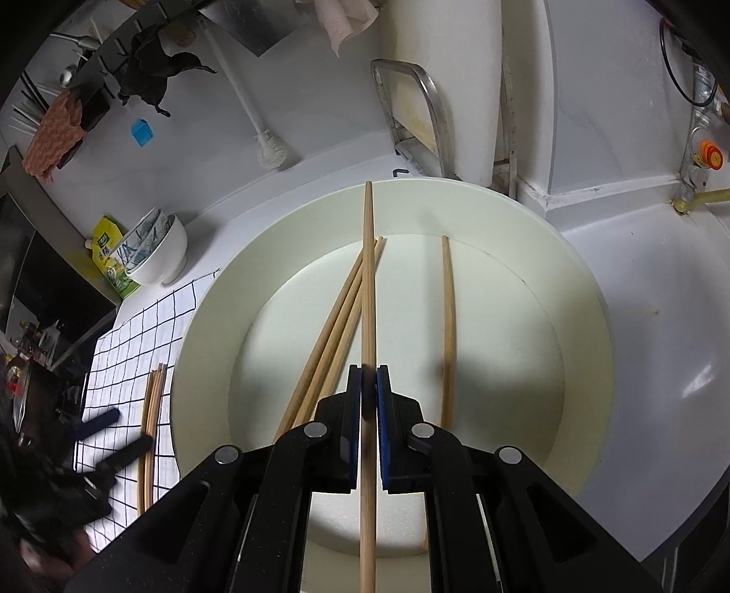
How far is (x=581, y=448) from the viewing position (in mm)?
97

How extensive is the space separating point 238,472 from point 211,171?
47.5 cm

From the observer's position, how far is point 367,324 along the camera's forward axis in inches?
5.34

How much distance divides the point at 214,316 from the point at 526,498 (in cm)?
24.1

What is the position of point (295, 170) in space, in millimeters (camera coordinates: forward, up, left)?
(406, 228, 114)

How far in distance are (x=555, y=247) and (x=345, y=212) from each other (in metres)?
0.18

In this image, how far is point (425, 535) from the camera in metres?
0.12

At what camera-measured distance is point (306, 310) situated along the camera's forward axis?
0.796 ft

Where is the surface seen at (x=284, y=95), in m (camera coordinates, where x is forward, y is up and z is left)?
(0.306, 0.313, 0.119)

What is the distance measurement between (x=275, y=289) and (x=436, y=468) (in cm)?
23.6

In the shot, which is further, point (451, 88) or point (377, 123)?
point (377, 123)

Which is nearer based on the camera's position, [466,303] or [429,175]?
[466,303]

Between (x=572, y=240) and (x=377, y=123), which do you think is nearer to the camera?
(x=572, y=240)

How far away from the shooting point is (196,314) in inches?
7.86

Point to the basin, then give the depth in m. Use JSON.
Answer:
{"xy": [205, 315], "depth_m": 0.208}

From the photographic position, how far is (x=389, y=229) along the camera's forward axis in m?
0.25

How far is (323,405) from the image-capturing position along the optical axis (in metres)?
0.10

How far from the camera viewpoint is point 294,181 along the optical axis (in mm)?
421
